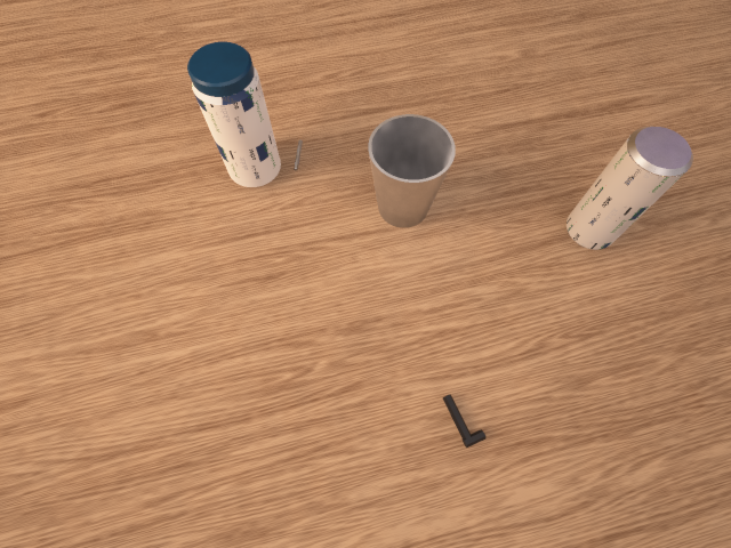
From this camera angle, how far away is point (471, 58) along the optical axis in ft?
1.986

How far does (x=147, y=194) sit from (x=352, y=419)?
0.340m

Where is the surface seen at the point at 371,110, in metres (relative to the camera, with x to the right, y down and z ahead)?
(0.008, -0.207, 0.565)

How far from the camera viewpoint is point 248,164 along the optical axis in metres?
0.472

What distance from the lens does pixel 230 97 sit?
0.395 m

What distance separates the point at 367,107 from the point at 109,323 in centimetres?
38.6

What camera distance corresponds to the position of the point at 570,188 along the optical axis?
515 mm

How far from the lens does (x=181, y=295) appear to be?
0.456 m

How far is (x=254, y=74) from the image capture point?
408 millimetres

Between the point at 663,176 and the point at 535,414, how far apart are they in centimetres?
23.0

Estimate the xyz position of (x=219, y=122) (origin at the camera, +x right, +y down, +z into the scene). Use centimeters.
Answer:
(-13.6, -14.1, 41.7)

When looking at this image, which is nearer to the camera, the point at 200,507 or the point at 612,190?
the point at 200,507

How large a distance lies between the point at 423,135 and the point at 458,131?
125 mm

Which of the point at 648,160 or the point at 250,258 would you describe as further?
the point at 250,258

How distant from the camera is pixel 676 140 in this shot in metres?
0.373

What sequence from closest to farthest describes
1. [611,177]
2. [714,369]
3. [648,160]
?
[648,160] → [611,177] → [714,369]

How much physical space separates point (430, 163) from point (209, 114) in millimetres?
220

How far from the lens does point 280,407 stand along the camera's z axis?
410 mm

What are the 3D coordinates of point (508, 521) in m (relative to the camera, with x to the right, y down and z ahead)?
(0.119, 0.206, 0.371)

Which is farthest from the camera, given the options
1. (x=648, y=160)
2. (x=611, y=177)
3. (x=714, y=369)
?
(x=714, y=369)

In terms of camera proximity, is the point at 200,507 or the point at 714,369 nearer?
the point at 200,507

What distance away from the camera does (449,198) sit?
509 mm

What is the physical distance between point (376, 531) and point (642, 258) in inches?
15.06
